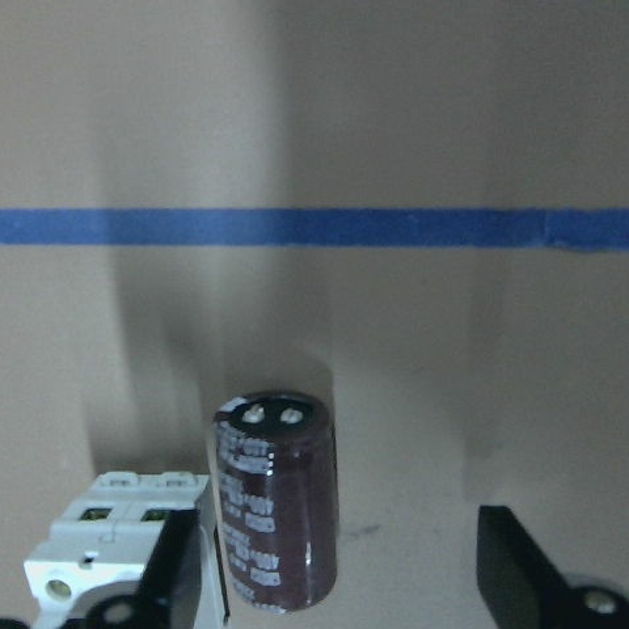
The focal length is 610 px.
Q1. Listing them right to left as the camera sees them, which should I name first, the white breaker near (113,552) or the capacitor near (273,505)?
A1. The capacitor.

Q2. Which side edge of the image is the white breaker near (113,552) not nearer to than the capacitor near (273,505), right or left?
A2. Right.

